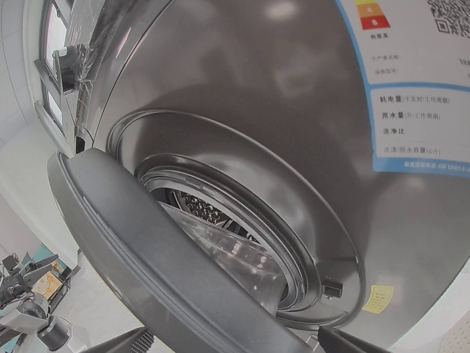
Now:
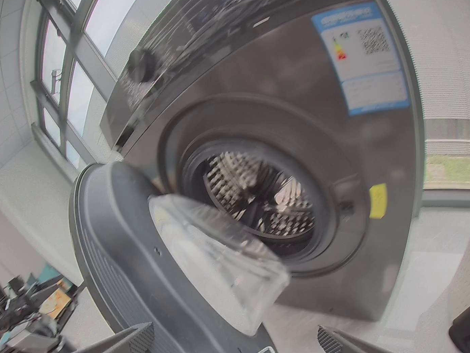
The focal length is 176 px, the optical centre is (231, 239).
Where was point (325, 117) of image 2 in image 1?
[316, 172]
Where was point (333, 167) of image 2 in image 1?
[319, 246]
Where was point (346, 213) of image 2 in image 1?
[330, 292]
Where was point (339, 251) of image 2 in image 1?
[317, 317]
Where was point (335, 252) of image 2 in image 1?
[313, 316]
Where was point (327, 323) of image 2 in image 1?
out of view
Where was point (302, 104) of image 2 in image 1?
[272, 141]
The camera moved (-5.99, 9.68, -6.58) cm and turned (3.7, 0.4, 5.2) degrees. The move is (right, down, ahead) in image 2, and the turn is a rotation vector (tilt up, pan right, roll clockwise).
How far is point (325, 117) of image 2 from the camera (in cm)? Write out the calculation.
Match in image 1: (316, 172)
Lens distortion: too large to triangulate
Depth by eye ≈ 15.0 cm
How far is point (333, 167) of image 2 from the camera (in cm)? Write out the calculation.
Match in image 1: (319, 246)
Lens distortion: too large to triangulate
Depth by eye ≈ 19.0 cm
